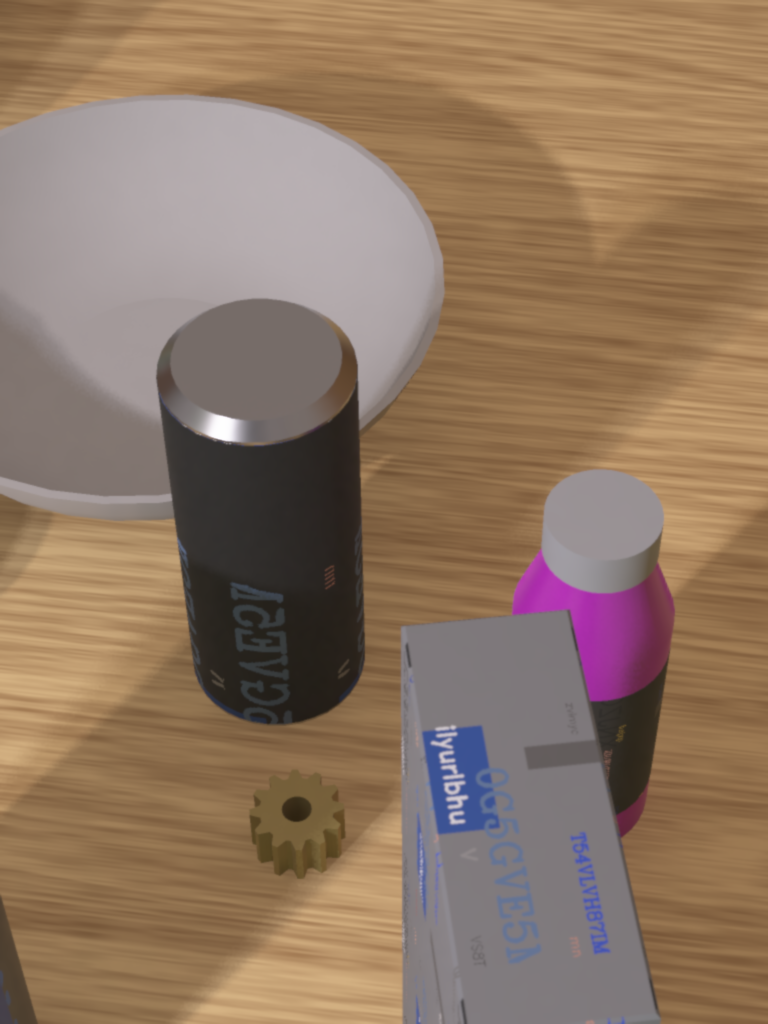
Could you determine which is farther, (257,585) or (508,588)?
(508,588)

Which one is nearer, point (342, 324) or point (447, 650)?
point (447, 650)

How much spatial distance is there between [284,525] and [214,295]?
21.1 cm

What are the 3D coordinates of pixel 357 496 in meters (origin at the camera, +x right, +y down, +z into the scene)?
(-0.007, -0.004, 0.579)

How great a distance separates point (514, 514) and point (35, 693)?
166 millimetres

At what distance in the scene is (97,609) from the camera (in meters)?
0.664

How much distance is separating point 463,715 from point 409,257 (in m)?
0.331

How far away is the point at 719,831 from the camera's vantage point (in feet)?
1.997

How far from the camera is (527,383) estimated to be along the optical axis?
28.63 inches

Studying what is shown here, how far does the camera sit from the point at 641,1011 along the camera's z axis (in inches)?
14.43

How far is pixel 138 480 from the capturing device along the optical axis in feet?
2.273

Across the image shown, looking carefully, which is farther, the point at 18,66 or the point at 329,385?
the point at 18,66

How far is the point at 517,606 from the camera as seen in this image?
0.550 m

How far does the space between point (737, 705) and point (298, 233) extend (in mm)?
238

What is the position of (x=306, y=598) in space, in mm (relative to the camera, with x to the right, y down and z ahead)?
(-22, 24, 586)

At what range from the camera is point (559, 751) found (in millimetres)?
402

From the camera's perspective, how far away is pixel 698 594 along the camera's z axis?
2.185 feet
